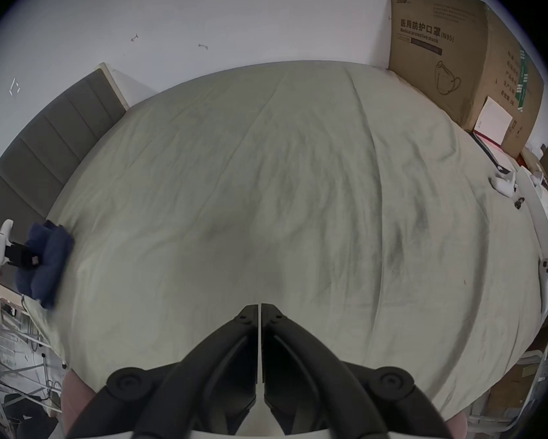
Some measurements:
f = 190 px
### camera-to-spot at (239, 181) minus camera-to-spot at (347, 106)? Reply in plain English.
My estimate is -10.3 cm.

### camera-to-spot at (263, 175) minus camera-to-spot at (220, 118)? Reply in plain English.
My estimate is -11.7 cm.

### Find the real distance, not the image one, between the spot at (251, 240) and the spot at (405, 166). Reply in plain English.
roughly 25.9 cm

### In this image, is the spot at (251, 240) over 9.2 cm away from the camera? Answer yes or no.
Yes

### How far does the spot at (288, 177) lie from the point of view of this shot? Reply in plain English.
It's 24.6 cm away.

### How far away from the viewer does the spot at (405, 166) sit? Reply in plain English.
The spot at (405, 166) sits about 24.2 cm away.

